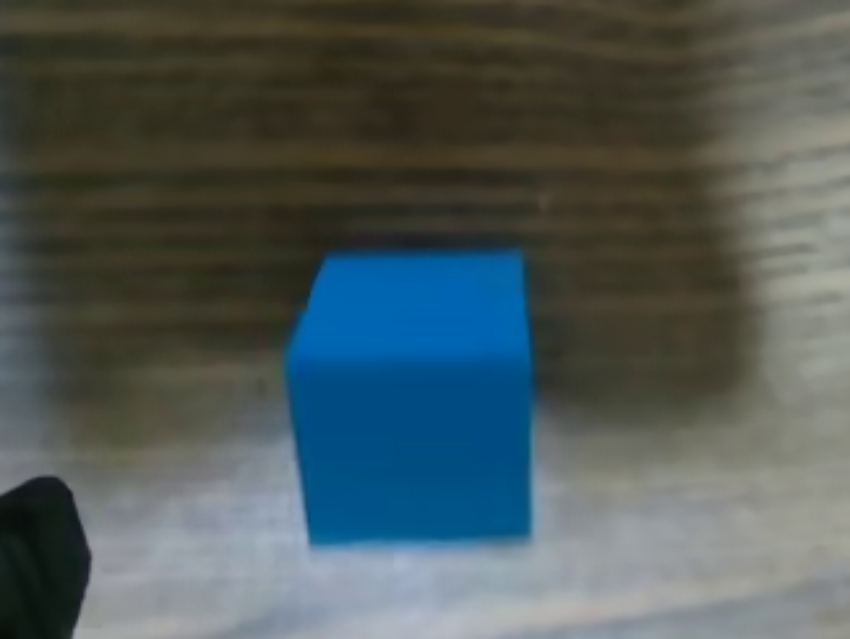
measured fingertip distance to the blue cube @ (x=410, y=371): 24 mm
